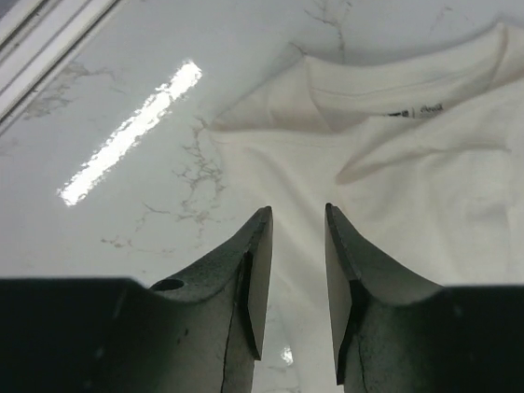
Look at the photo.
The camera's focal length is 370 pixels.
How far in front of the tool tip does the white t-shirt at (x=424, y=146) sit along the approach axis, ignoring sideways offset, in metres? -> 0.111 metres.
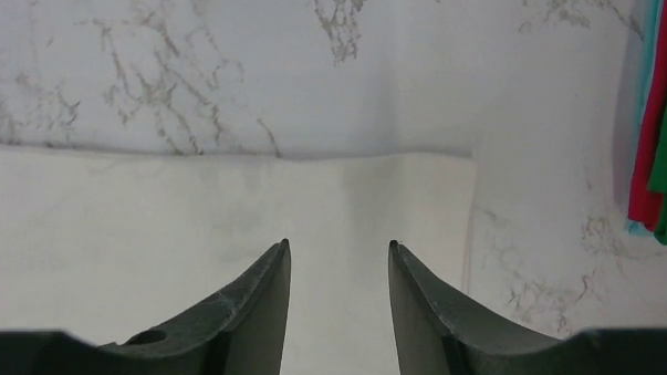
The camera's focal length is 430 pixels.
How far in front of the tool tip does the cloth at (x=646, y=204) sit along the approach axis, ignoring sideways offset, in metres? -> 0.039 metres.
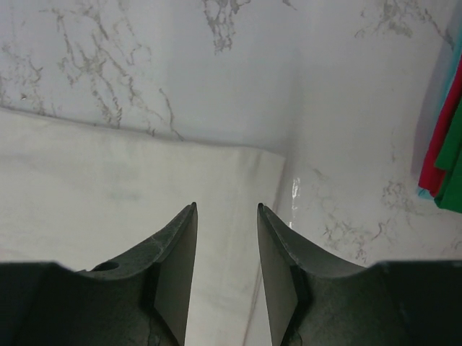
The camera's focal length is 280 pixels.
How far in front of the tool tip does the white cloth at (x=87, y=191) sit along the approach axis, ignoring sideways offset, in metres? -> 0.051 metres.
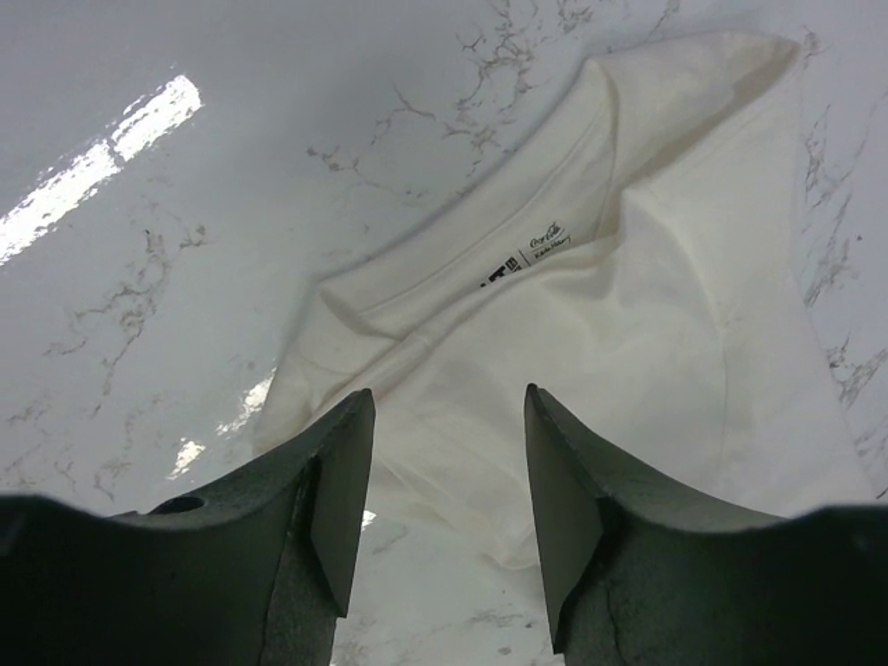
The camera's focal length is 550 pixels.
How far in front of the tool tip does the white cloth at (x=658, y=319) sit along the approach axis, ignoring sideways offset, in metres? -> 0.096 metres.
